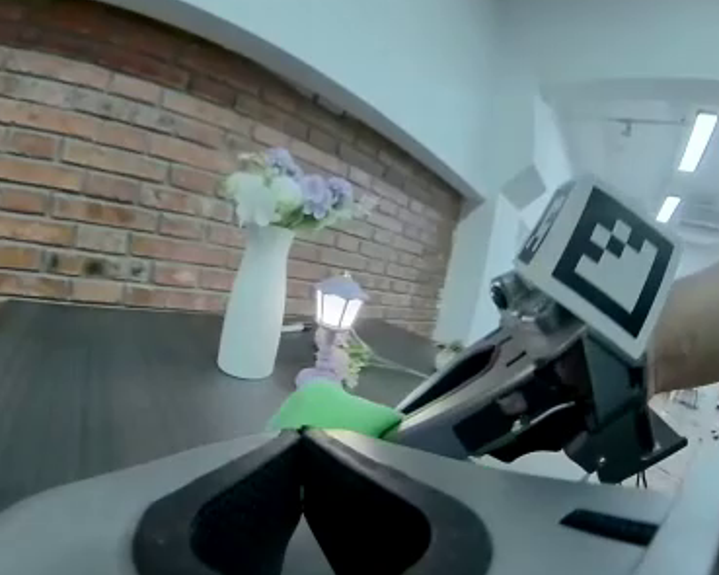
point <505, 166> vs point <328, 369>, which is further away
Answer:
Point <505, 166>
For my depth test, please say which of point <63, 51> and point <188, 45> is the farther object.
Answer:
Point <188, 45>
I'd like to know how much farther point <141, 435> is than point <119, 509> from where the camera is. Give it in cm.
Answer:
17.7 cm
